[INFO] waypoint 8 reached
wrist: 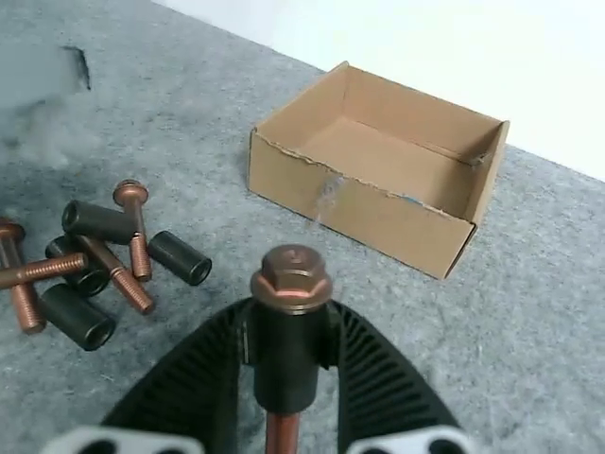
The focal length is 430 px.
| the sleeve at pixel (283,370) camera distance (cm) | 10.7 |
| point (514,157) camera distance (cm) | 40.4 |
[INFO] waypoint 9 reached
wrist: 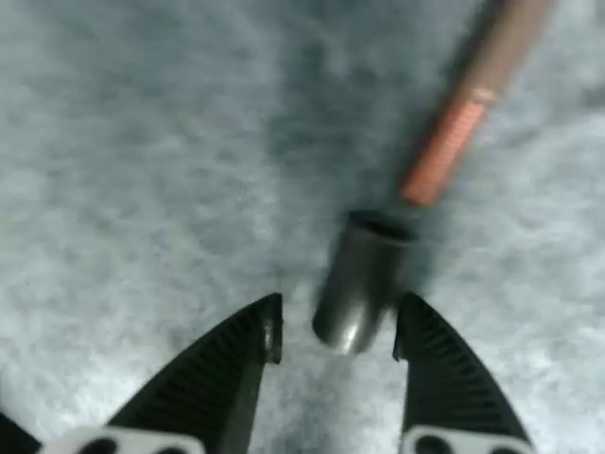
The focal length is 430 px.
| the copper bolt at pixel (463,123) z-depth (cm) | 9.1 |
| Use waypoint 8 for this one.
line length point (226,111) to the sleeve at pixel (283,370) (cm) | 31.4 |
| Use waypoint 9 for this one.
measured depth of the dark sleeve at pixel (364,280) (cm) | 10.4 |
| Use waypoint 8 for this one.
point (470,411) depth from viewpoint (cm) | 21.1 |
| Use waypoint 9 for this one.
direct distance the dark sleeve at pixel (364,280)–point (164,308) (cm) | 5.7 |
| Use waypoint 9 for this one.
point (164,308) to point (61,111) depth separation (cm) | 2.2 |
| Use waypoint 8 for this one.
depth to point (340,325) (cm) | 10.9 |
